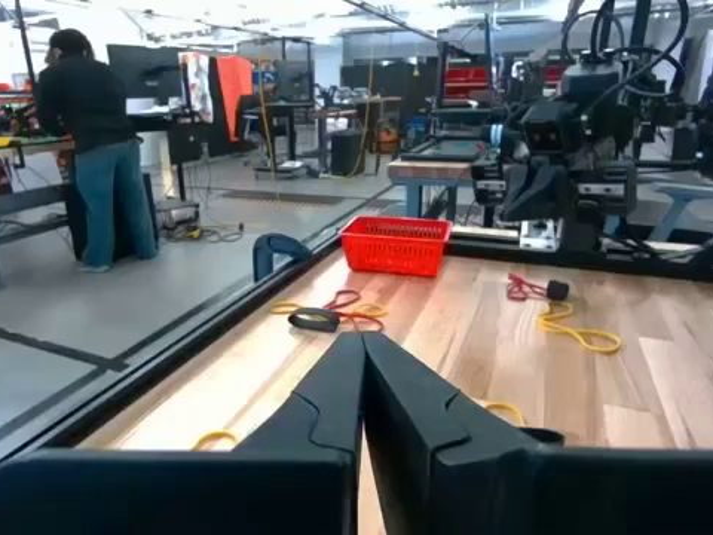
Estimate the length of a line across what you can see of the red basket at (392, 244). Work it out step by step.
Physical size: about 13.8 cm
Edges: (343, 241), (443, 249)
Size in the image = sqrt((443 - 343)^2 + (249 - 241)^2) = 100 px
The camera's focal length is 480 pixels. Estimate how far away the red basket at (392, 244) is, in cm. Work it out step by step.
Distance = focal length * physical size / size in the image = 480 * 13.8 / 100 = 66.2 cm
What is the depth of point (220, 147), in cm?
539.9
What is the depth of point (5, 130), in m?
3.338
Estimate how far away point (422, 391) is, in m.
0.075
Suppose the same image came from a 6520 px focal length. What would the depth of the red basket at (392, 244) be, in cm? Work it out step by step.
Distance = focal length * physical size / size in the image = 6520 * 13.8 / 100 = 899.8 cm
